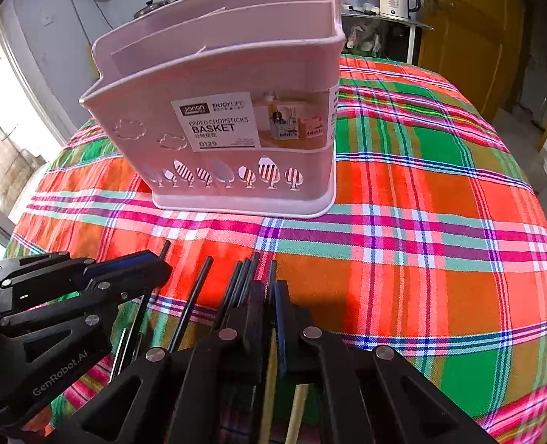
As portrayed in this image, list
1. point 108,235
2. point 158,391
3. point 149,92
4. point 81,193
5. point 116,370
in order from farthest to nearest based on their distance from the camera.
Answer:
1. point 81,193
2. point 108,235
3. point 116,370
4. point 149,92
5. point 158,391

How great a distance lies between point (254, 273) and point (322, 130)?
8.7cm

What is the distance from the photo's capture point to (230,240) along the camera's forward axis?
0.147 meters

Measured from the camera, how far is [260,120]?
3.82 inches

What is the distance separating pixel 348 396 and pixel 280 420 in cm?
6.8

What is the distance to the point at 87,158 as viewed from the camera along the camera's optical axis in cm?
24.5

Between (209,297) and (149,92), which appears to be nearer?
(149,92)

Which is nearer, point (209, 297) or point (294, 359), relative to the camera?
point (294, 359)

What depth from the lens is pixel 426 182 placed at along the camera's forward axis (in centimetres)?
14.8

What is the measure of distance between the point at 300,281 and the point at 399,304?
0.059m

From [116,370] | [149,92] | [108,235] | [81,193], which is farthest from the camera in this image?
[81,193]

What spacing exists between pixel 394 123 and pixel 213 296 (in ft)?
0.681

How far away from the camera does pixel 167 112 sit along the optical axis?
0.096 meters

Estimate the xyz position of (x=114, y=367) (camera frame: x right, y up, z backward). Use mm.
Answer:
(-105, -96, -105)

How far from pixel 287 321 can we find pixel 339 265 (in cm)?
5.5

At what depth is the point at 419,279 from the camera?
11.4 centimetres

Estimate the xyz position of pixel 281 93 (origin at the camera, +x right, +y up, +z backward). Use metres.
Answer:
(0.003, 0.051, -0.083)

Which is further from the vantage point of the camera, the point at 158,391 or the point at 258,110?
the point at 258,110

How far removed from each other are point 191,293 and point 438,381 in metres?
0.155

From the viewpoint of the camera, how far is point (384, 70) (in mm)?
286

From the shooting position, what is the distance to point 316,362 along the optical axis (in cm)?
6.8

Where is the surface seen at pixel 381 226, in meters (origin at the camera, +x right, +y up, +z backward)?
(0.069, -0.002, -0.137)

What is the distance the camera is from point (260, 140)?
10.8 cm
